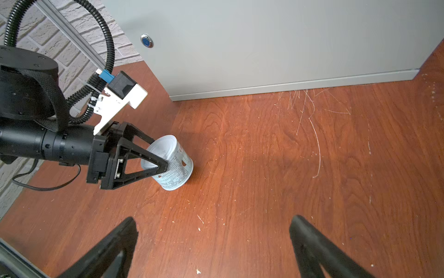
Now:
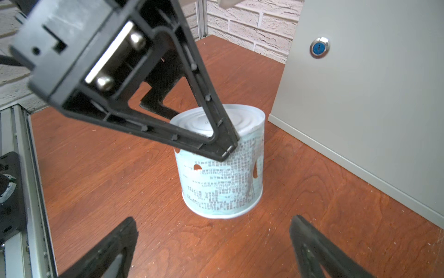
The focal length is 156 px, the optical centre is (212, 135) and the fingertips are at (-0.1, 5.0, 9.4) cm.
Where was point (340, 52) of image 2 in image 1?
[158, 35]
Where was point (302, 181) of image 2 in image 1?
[203, 123]
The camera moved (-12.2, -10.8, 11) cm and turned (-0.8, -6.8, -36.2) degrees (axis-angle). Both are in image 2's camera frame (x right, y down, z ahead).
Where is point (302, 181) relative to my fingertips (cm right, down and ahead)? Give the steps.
In image 1: (203, 123)
Lens distortion: small
Corrected for the turn = (203, 123) rotated by (0.8, 6.8, 36.2) degrees = (230, 124)
Disparity in x = 230 - 302 = -72 px
Pixels from centre = 230 - 212 = 18 px
Depth = (focal length * move right - pixels from centre * move ahead) / disparity = (156 * (-12.2) - 18 * 11) / (-72) = (-1903.2 - 198) / (-72) = -2101.2 / (-72) = 29.2 cm
Right of the camera: about 16.8 cm
Down from the camera: about 8.2 cm
Offset = (right, down, depth) - fingertips = (16.8, 8.2, 29.2) - (-0.1, 5.0, 9.4) = (16.9, 3.2, 19.8) cm
Between the fingers? no
